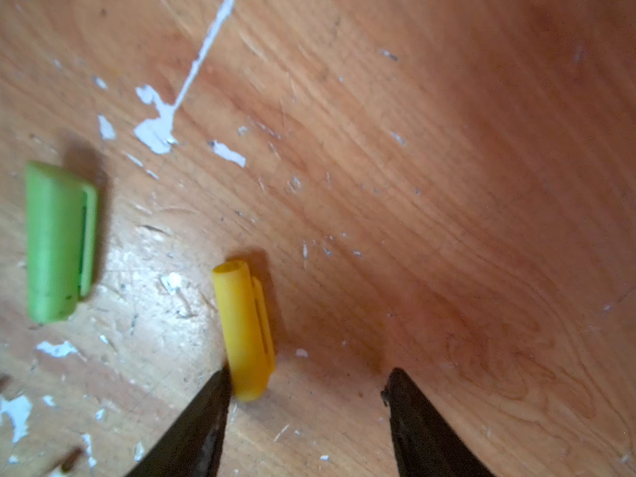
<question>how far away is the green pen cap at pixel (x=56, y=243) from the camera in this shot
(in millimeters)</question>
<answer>Somewhere near 73 mm.</answer>
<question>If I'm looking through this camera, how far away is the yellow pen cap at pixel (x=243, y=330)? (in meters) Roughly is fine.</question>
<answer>0.08 m from the camera.</answer>
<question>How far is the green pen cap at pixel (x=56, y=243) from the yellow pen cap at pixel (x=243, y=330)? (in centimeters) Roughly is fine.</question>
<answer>Close to 6 cm.</answer>
